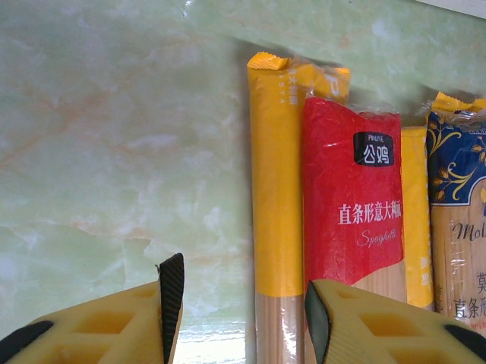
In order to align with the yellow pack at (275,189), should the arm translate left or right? right
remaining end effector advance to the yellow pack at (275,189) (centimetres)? 9.2
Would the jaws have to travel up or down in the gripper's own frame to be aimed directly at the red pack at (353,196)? down
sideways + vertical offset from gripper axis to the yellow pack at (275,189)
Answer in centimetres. right by 1.7; down by 2.3
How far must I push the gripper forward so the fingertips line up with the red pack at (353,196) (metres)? 0.081
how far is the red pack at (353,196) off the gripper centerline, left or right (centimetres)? right by 6.2
